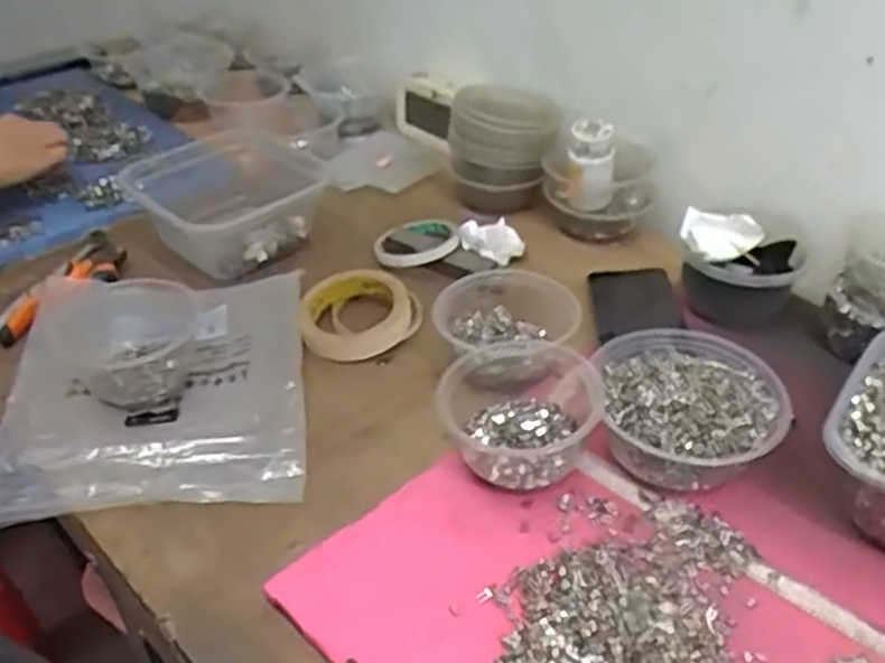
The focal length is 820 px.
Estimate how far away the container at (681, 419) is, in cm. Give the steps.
Endpoints: (605, 411), (794, 413)
Physical span ≈ 13.6 cm
Span in pixels = sqrt((794 - 605)^2 + (413 - 411)^2) = 189 px
Depth = focal length * physical span / span in pixels = 820 * 13.6 / 189 = 59.0 cm
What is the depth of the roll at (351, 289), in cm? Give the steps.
Endpoints: (300, 316), (423, 315)
Physical span ≈ 11.0 cm
Span in pixels = sqrt((423 - 300)^2 + (316 - 315)^2) = 123 px
Depth = focal length * physical span / span in pixels = 820 * 11.0 / 123 = 73.3 cm
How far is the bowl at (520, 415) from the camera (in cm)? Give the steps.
Endpoints: (435, 403), (605, 403)
Physical span ≈ 12.6 cm
Span in pixels = 605 - 435 = 170 px
Depth = focal length * physical span / span in pixels = 820 * 12.6 / 170 = 60.8 cm
